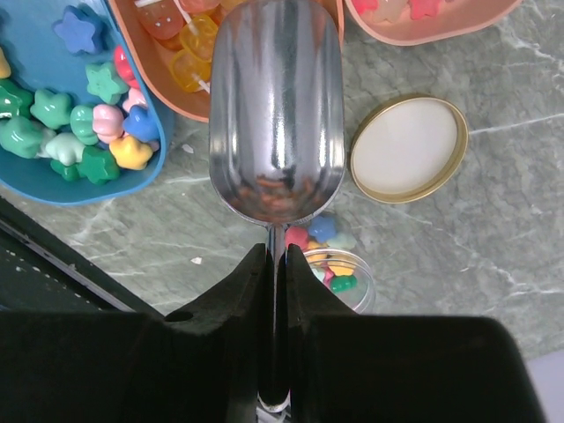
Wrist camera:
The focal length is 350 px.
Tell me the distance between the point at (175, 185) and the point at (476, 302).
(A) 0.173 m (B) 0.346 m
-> B
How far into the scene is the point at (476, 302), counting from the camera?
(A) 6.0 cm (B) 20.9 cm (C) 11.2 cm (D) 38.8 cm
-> D
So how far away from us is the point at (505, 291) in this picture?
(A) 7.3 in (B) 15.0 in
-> B
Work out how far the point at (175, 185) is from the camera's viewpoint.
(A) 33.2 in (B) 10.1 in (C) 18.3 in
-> B
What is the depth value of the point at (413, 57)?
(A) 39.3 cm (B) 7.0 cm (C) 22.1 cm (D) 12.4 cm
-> C
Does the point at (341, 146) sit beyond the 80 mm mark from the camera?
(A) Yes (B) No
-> A
